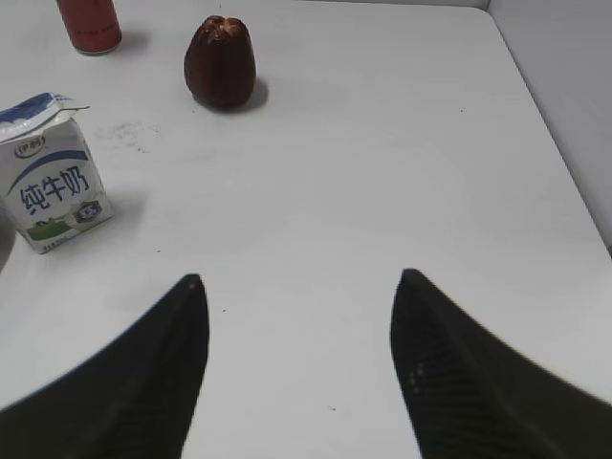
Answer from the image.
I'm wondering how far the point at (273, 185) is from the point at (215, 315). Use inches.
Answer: The point at (273, 185) lies at a distance from the point at (215, 315) of about 5.1 inches.
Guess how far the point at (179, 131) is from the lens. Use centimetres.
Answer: The camera is separated from the point at (179, 131) by 46.5 centimetres.
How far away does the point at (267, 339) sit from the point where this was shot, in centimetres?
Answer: The point at (267, 339) lies at roughly 32.9 centimetres from the camera.
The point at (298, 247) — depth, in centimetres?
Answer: Looking through the camera, the point at (298, 247) is about 37.5 centimetres away.
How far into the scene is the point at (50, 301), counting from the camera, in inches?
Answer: The camera is separated from the point at (50, 301) by 13.9 inches.
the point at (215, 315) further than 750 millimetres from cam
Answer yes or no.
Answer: no
